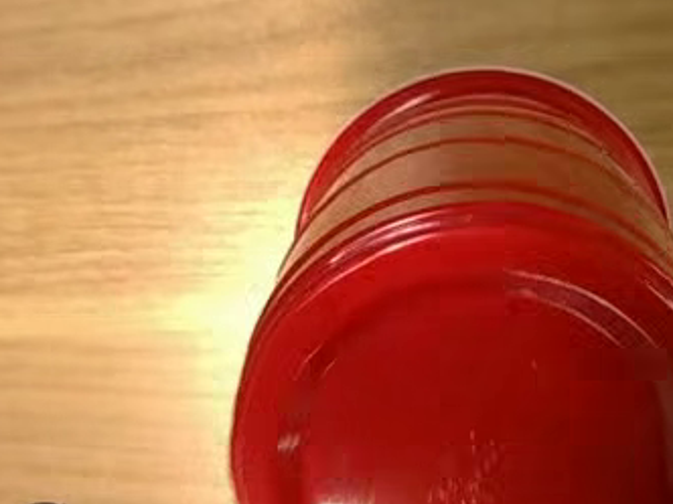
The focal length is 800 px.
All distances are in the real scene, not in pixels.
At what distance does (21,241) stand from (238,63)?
0.07 m

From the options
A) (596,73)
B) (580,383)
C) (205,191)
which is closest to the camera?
(580,383)

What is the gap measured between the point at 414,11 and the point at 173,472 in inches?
5.52

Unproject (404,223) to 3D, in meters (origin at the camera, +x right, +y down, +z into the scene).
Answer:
(0.008, -0.003, 0.088)

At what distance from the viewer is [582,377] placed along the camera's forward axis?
87mm

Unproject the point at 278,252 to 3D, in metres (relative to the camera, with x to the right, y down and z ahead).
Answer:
(-0.014, 0.000, 0.207)

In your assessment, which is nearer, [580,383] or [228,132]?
[580,383]

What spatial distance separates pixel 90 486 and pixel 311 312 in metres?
0.17

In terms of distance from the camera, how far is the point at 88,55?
0.670 feet

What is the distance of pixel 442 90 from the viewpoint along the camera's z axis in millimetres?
190

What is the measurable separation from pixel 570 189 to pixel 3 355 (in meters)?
0.18

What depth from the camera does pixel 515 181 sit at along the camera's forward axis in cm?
9.4

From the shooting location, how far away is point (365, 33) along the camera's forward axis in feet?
0.63

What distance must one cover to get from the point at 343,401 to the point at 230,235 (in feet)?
0.40

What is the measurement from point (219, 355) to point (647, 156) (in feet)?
0.40

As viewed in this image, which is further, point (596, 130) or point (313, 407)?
point (596, 130)

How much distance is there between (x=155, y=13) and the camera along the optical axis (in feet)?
0.65

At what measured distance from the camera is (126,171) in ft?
0.69

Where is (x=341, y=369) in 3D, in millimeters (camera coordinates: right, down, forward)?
(1, 14, 92)

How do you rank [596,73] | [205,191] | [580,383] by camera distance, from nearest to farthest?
[580,383] < [596,73] < [205,191]

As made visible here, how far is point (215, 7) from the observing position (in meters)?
0.20

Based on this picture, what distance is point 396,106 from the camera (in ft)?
0.63

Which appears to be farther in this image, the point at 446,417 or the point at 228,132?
the point at 228,132
